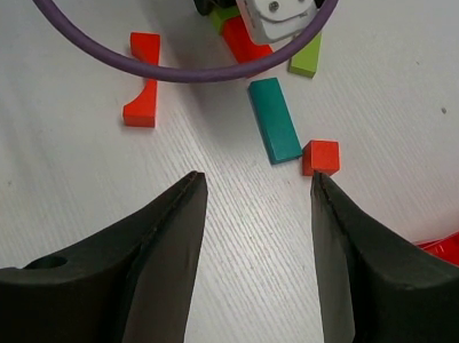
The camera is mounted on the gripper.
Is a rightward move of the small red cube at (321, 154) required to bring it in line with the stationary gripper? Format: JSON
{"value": false}
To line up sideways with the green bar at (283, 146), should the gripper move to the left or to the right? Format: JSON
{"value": "right"}
